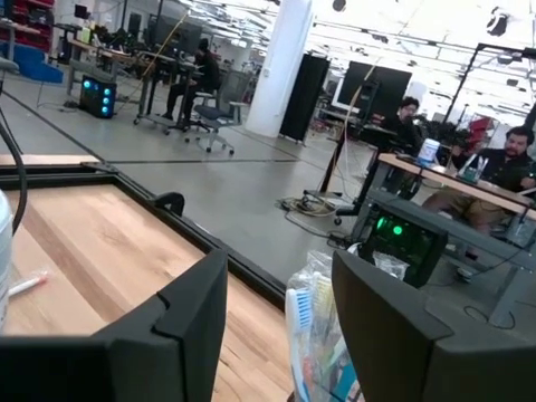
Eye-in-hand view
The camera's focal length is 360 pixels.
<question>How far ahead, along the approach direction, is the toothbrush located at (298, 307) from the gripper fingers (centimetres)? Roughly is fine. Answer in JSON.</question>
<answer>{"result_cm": 10}</answer>
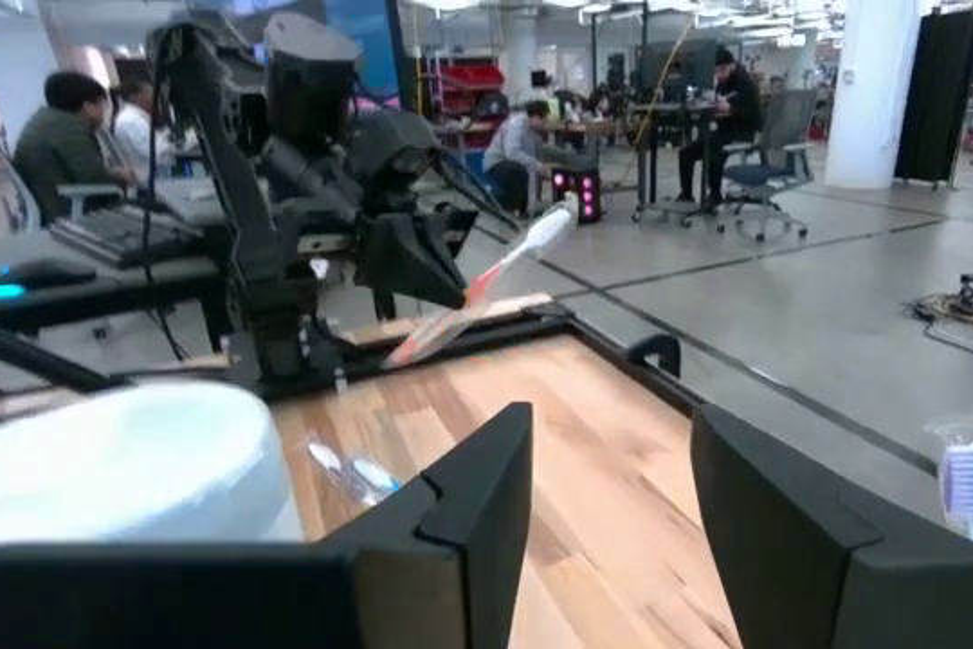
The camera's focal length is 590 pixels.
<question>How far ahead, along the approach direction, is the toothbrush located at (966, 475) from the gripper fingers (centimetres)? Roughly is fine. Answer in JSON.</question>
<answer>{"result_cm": 9}</answer>
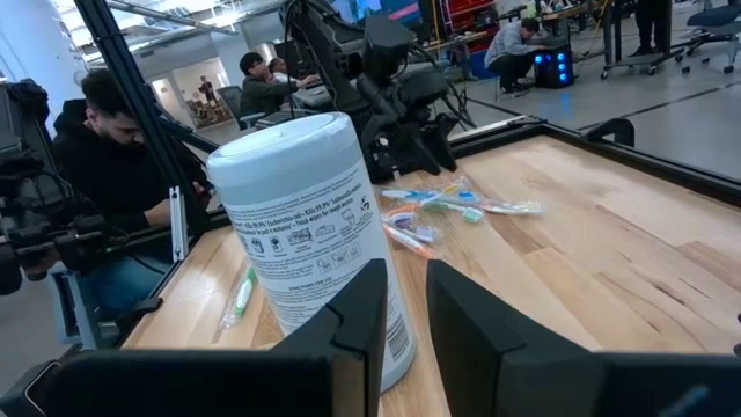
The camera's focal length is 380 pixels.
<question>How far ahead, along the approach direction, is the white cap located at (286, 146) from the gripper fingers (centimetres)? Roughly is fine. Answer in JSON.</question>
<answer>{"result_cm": 13}</answer>
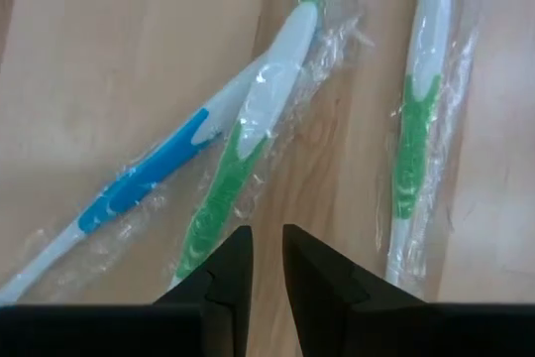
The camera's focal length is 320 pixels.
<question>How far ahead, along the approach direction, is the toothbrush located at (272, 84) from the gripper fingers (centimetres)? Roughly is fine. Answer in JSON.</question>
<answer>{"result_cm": 3}</answer>
